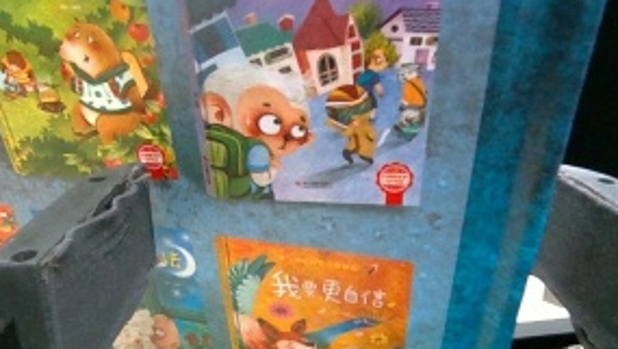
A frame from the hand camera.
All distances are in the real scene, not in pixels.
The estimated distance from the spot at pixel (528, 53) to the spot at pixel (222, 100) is 2 in.
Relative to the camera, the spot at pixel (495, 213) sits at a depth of 4 in.
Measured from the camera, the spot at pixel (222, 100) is 3 in away.
